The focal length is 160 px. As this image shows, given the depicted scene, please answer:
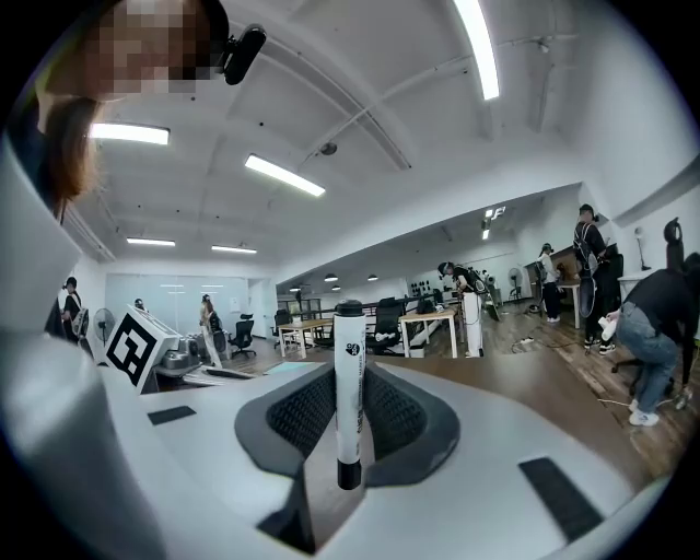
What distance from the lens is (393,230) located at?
290.3 cm

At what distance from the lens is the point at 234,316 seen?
4.444 metres

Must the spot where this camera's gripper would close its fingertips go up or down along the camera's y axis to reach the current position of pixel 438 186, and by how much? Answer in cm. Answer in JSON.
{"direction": "up", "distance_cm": 161.8}

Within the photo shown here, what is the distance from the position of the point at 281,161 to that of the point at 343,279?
11.946ft

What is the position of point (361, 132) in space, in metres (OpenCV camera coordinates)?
(0.157, -2.258, 2.047)

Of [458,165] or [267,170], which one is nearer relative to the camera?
[267,170]

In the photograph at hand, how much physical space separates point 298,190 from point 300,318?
129.41 inches

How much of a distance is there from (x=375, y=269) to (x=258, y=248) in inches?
165.36

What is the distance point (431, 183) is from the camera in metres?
2.438

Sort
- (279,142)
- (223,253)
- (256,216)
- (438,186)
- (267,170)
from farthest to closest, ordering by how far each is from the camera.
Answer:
1. (223,253)
2. (256,216)
3. (438,186)
4. (279,142)
5. (267,170)

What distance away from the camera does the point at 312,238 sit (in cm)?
442.5

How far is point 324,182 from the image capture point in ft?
10.222

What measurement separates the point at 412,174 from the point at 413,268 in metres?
3.101

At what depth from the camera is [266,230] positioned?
470.9 cm

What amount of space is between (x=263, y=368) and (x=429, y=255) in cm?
560.2

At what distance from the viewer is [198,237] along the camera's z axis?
4.082 m

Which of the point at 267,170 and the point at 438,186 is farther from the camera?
the point at 438,186

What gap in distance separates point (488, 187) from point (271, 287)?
6339 millimetres

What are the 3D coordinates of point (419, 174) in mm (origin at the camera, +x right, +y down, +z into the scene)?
(1226, -1898, 2562)

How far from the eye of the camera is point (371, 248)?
11.102 feet

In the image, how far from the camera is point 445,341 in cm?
291.3

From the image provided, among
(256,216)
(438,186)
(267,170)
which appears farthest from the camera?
(256,216)

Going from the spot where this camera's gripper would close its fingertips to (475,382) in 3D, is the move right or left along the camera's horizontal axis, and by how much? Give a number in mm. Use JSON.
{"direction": "right", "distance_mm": 399}

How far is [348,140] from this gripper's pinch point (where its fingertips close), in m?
3.077

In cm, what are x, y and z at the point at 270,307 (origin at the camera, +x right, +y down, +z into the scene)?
(-282.4, 98.6, 543.2)

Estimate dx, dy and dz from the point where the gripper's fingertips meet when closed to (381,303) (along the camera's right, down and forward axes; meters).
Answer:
(0.535, 0.366, 2.769)
